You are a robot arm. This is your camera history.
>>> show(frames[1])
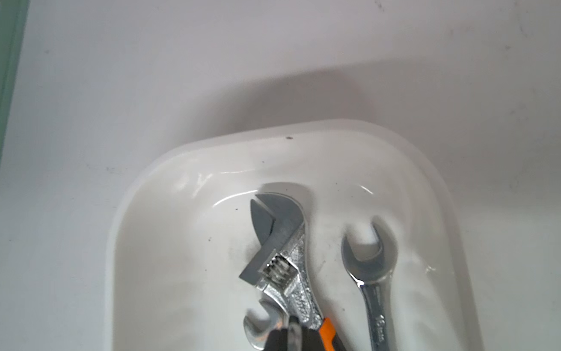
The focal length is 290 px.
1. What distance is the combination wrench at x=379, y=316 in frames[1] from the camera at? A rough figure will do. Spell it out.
sixteen centimetres
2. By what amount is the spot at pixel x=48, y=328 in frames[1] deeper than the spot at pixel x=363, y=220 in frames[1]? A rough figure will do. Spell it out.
three centimetres
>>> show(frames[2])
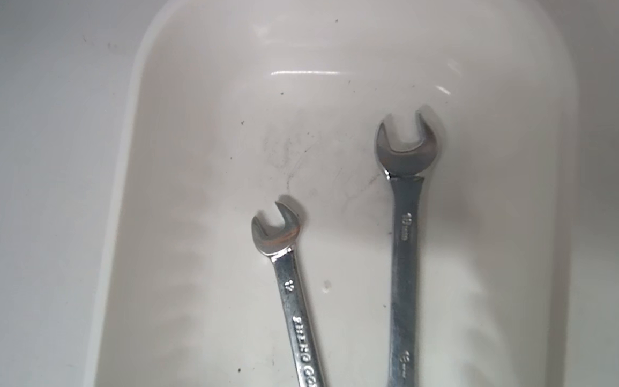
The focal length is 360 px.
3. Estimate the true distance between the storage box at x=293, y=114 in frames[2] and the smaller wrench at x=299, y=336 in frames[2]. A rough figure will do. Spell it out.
eleven centimetres
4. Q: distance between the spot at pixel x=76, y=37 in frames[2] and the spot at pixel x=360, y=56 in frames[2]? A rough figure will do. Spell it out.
seventeen centimetres
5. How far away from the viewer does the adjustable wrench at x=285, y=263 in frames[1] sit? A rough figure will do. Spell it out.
eighteen centimetres
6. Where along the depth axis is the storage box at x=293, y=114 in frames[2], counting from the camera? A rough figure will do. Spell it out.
twenty centimetres
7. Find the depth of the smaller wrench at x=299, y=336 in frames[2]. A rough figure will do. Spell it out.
eighteen centimetres
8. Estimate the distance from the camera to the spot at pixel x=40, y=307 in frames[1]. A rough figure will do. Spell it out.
twenty-two centimetres
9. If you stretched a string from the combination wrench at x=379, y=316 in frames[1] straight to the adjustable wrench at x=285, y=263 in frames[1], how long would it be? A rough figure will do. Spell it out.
six centimetres
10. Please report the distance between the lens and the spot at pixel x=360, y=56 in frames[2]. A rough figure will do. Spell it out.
nineteen centimetres
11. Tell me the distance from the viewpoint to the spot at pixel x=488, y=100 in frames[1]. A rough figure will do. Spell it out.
eighteen centimetres
